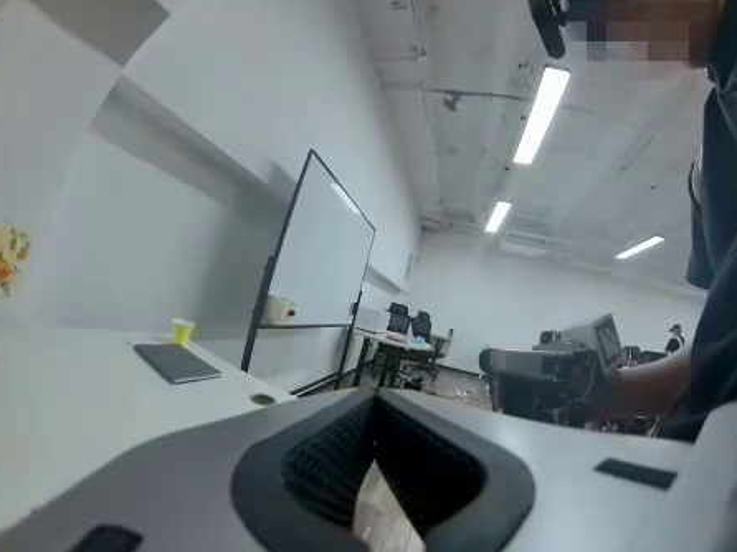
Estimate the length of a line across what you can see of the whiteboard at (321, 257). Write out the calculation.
Actual size ≈ 87.4 cm
Opposite edges: (304, 324), (341, 185)
Apparent size = √((341 - 304)² + (324 - 185)²) = 144 px
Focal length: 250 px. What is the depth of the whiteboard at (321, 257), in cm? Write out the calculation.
Distance from the camera = focal length · actual size / apparent size = 250 · 87.4 / 144 = 151.7 cm
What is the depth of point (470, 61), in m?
1.721
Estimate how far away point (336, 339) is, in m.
2.633
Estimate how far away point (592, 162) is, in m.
2.429
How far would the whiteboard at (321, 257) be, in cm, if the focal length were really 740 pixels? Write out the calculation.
Distance from the camera = focal length · actual size / apparent size = 740 · 87.4 / 144 = 449.1 cm
